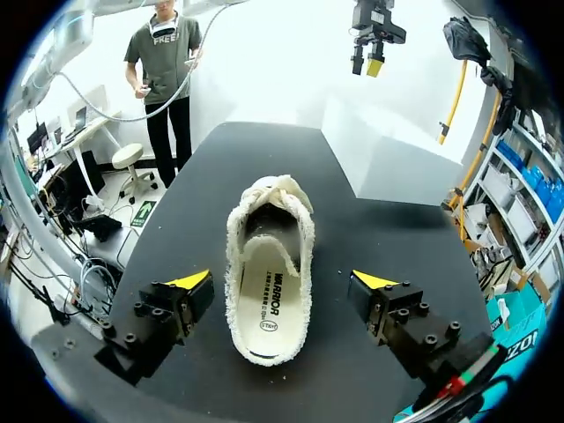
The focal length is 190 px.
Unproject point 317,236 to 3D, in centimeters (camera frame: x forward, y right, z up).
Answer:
(27.9, 5.2, -4.1)

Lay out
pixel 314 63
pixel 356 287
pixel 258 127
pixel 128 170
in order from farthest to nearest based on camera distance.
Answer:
1. pixel 128 170
2. pixel 314 63
3. pixel 258 127
4. pixel 356 287

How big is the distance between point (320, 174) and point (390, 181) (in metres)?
0.156

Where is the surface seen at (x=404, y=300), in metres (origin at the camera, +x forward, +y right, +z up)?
(0.061, 0.053, -0.040)

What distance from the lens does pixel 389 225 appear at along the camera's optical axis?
0.311 metres

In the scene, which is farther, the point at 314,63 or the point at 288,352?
the point at 314,63

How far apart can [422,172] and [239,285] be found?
0.392 m

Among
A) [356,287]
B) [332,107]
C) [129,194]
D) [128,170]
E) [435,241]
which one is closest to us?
[356,287]

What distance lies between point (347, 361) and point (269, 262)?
0.156 m

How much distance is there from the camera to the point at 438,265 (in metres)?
0.245

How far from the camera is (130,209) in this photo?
3.997 ft

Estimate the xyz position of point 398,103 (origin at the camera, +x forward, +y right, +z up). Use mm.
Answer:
(1099, 932, 860)

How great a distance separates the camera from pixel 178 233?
25.4cm

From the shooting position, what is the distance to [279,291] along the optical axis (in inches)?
7.36

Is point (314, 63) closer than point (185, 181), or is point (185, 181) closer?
point (185, 181)

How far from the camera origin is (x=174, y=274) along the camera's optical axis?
20.6 cm

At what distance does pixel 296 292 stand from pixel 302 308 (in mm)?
42

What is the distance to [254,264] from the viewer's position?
203 millimetres

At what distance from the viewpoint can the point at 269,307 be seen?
17.1 centimetres

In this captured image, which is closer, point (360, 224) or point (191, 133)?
point (360, 224)

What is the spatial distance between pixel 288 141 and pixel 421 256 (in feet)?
1.462

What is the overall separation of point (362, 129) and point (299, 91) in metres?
1.104

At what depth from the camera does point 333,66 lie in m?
0.998
